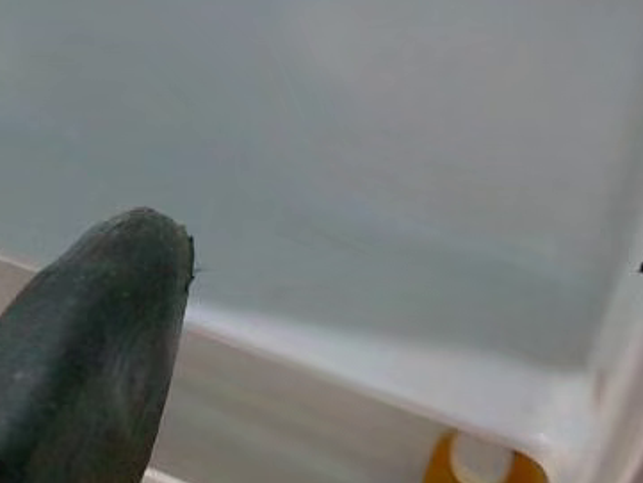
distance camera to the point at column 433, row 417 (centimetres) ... 23
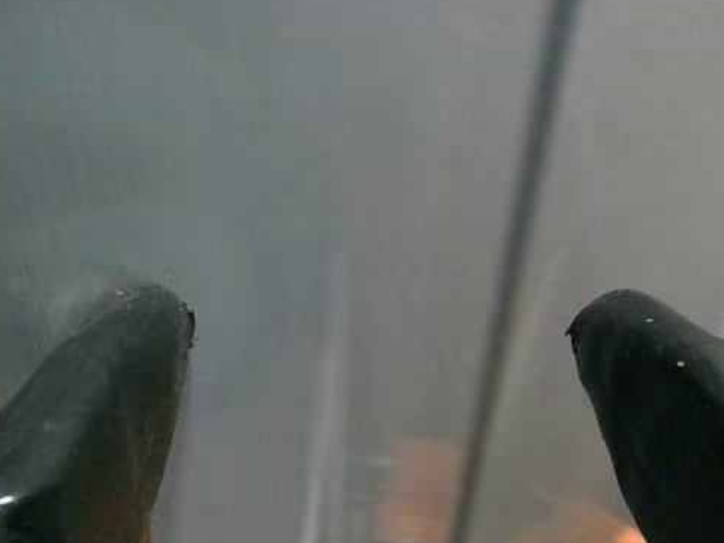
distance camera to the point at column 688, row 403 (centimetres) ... 7
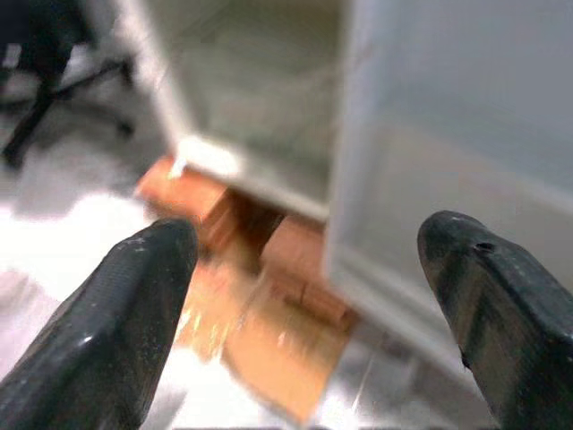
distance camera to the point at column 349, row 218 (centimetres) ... 49
